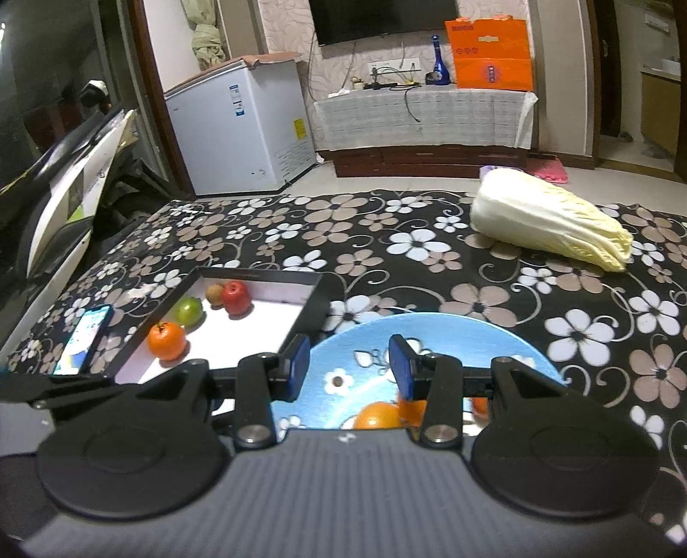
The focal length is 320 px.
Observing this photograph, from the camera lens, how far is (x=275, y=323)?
1.029 ft

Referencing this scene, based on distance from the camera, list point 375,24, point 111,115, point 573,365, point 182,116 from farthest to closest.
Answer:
point 182,116 > point 375,24 > point 111,115 > point 573,365

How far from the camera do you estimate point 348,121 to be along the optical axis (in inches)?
67.38

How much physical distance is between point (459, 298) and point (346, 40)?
2070mm

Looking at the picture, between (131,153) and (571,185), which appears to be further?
(571,185)

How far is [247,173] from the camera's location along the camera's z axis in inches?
75.62

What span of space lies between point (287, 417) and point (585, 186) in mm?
1913

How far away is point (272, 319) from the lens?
0.319 metres

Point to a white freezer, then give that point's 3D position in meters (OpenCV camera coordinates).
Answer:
[241, 129], at (-0.652, -0.818, 1.737)

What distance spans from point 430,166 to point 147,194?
58.83 inches

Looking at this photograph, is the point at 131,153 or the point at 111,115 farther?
the point at 131,153

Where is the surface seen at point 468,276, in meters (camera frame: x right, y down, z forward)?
(0.127, 0.013, 0.322)

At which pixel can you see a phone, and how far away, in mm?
[84, 339], 324 mm

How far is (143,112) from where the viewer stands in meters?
1.822

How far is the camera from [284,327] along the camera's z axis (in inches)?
12.08

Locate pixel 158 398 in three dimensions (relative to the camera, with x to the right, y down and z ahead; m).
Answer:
(-0.050, 0.035, 0.068)

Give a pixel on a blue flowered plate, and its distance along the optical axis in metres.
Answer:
(451, 331), 0.233 metres

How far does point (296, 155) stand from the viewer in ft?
6.766

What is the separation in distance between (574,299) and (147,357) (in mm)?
446

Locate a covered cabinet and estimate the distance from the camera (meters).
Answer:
[425, 120], 1.540 meters

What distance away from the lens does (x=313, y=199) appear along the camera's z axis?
567 millimetres

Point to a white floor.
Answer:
(262, 322)

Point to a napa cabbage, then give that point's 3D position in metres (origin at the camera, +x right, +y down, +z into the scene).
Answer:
[550,219], at (0.214, -0.048, 0.289)
